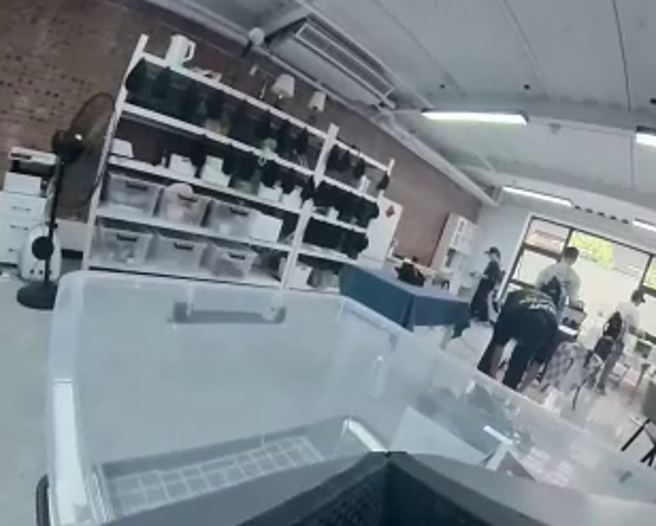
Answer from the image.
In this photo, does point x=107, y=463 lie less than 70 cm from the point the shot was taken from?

yes

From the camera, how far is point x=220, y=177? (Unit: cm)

about 291.4 cm

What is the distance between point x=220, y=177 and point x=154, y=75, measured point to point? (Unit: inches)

about 40.9 in

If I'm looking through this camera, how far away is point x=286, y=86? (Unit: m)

about 3.030 m

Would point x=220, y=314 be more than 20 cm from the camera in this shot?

yes

